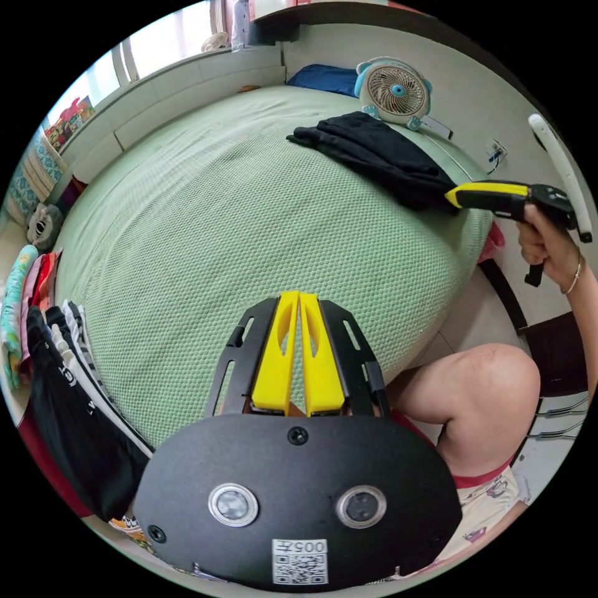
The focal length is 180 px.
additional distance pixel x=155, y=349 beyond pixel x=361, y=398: 13.0cm
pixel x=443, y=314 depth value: 23.3cm
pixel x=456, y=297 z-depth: 23.9cm
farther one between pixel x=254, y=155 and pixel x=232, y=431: pixel x=254, y=155
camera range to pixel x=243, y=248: 23.2cm
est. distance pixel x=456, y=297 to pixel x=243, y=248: 36.4cm
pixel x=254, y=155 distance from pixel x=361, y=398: 44.8cm
